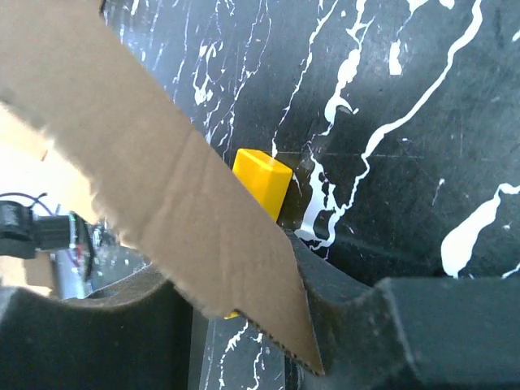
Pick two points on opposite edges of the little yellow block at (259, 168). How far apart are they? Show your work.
Real span ~ 3.1 cm
Opposite edges: (242, 149), (284, 196)
Span in pixels = sqrt((284 - 242)**2 + (196 - 149)**2) = 63 px
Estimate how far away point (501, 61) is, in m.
0.086
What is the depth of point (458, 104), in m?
0.095
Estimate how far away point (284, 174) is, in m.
0.145
